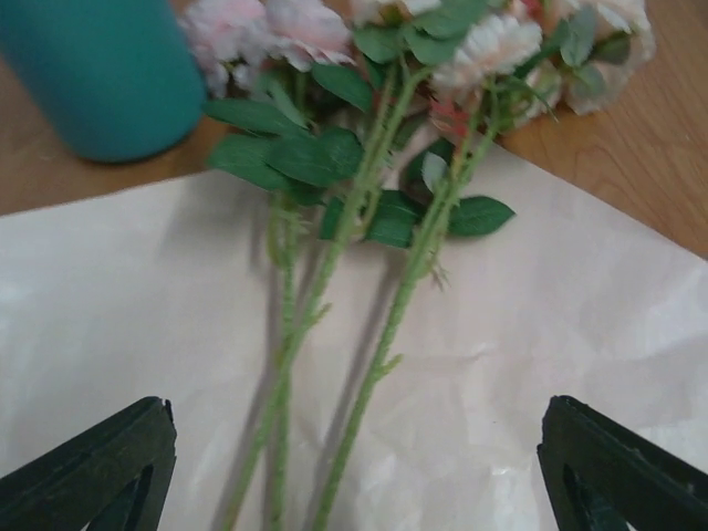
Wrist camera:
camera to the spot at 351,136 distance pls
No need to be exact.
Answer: 235 millimetres
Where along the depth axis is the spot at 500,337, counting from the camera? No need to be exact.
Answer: 195 millimetres
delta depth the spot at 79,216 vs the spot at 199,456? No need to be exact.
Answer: 33 millimetres
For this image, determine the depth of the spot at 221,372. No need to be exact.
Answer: 189 millimetres
